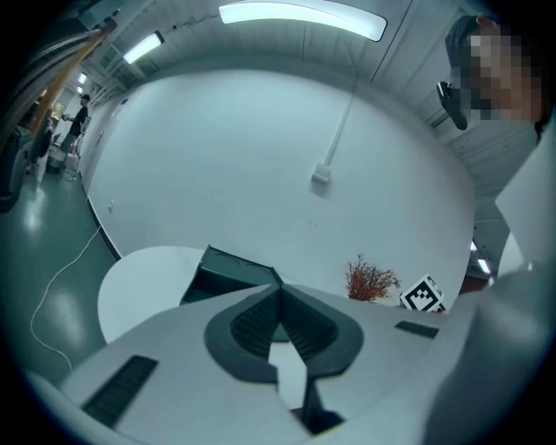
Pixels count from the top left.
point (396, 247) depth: 62.7 cm.
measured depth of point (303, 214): 66.8 cm.
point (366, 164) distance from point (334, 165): 21.6 cm.
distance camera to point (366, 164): 66.9 cm.
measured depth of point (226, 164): 70.8 cm.
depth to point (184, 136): 74.6 cm.
